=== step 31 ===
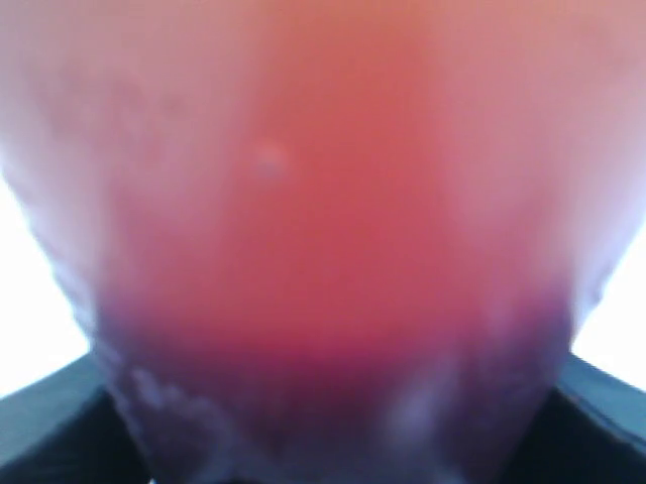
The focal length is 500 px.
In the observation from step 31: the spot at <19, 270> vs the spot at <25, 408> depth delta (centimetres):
9
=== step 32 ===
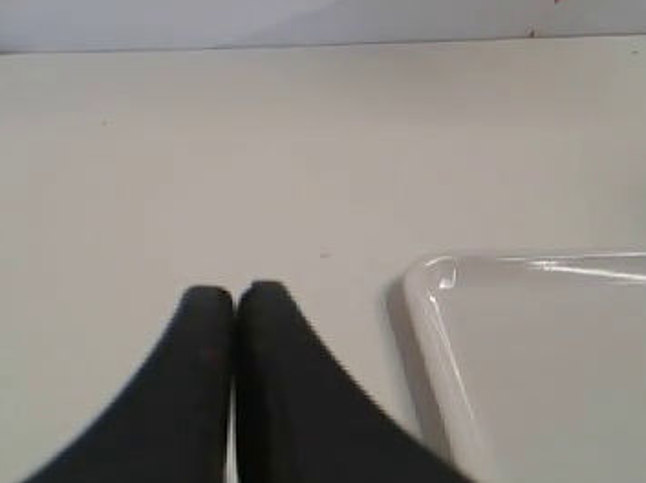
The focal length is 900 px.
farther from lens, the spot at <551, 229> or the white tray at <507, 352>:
spot at <551, 229>
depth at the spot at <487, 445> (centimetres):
36
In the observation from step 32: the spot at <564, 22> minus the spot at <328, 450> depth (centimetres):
61
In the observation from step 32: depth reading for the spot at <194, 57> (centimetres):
65
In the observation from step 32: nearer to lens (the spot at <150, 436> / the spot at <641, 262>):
spot at <150, 436>
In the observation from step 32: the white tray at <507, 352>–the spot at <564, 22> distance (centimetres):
37
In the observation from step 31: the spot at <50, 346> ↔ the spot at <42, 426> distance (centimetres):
9
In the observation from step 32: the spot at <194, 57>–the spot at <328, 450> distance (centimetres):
60
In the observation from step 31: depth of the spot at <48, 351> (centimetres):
14
